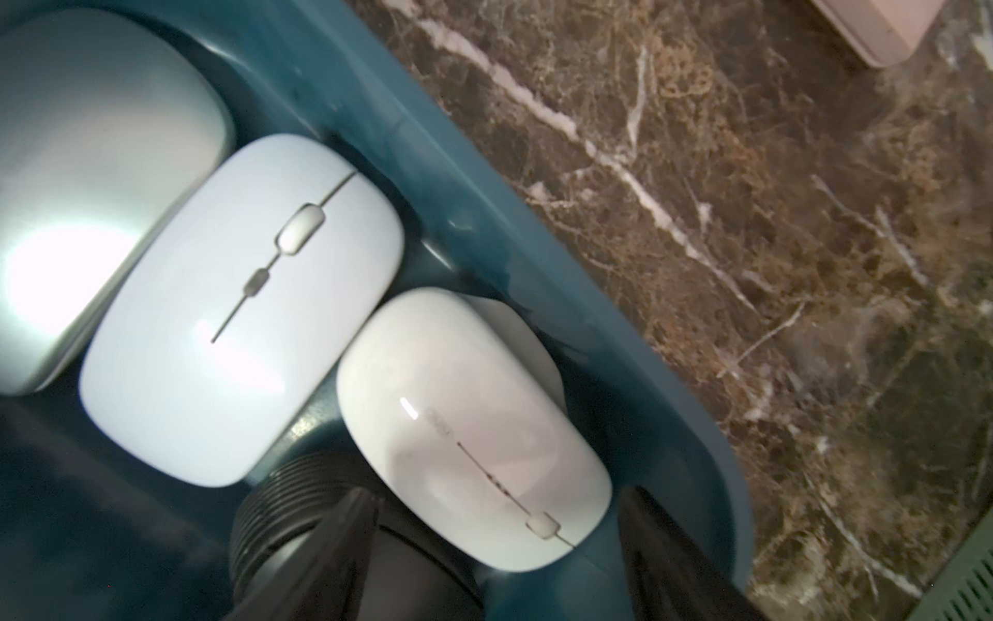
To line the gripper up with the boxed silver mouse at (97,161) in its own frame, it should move 108 millimetres to the left and 80 millimetres up.
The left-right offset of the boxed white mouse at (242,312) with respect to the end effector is 73 millimetres to the left.
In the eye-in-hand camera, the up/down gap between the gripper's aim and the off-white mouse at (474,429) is 11 millimetres up.
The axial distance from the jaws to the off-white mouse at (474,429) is 16 millimetres.
